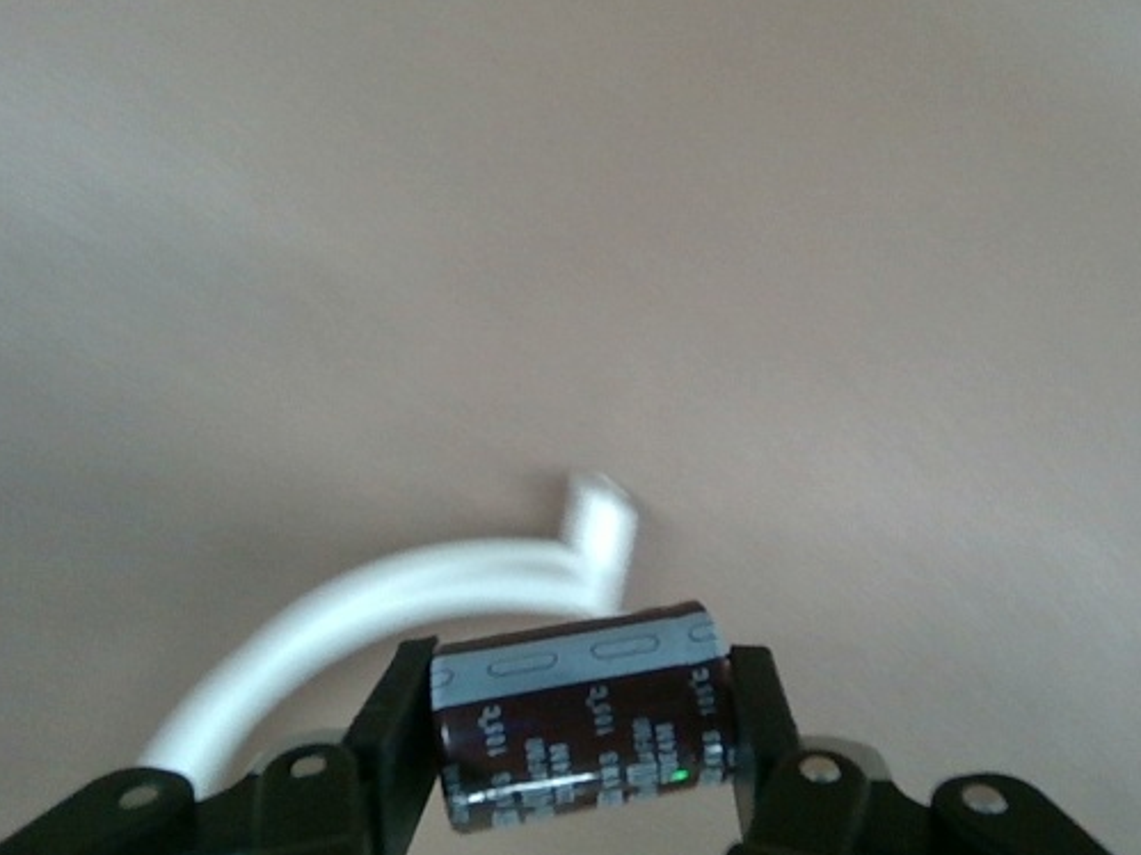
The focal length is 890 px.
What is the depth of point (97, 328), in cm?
20.1
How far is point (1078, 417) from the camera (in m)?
0.234
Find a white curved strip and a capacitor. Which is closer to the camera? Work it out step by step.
White curved strip: pixel (360, 620), depth ≈ 18.4 cm
Capacitor: pixel (579, 716), depth ≈ 13.9 cm
Depths: 13.9 < 18.4
Answer: capacitor
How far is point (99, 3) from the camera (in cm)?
20.4
